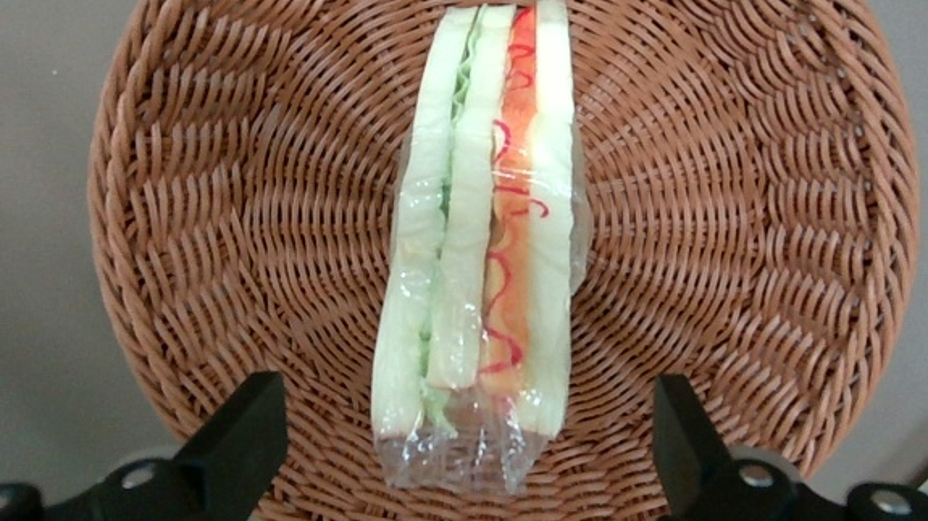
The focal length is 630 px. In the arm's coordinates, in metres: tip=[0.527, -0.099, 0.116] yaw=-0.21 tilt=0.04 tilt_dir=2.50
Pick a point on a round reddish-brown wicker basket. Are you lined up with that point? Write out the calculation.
Round reddish-brown wicker basket: pixel (760, 158)
Spot straight below the gripper: (474, 384)
Error right in the image: about 0.107 m
Error up in the image: about 0.047 m
Image right, in the arm's axes = (cos(yaw), sin(yaw)) = (cos(-0.21), sin(-0.21)) = (0.978, -0.208)
Image up, in the arm's axes = (-sin(yaw), cos(yaw)) = (0.208, 0.978)
Move = error right * image right + error up * image up = 0.107 * (0.978, -0.208) + 0.047 * (0.208, 0.978) = (0.114, 0.024) m
New position = tip + move = (0.527, -0.099) + (0.114, 0.024) = (0.641, -0.075) m
Length of the move = sqrt(0.114^2 + 0.024^2) = 0.116 m
Lined up (within 0.02 m)? 0.116 >= 0.02, so no
